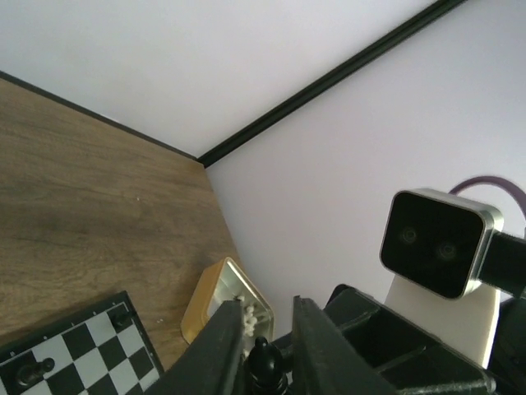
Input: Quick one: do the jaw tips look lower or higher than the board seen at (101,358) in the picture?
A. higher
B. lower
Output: A. higher
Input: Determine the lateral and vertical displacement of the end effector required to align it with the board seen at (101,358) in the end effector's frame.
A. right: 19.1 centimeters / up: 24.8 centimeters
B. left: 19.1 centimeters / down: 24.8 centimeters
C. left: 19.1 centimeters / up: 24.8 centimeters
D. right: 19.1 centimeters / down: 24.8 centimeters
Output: B. left: 19.1 centimeters / down: 24.8 centimeters
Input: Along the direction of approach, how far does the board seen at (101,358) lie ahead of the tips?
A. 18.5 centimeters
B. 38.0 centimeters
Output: A. 18.5 centimeters
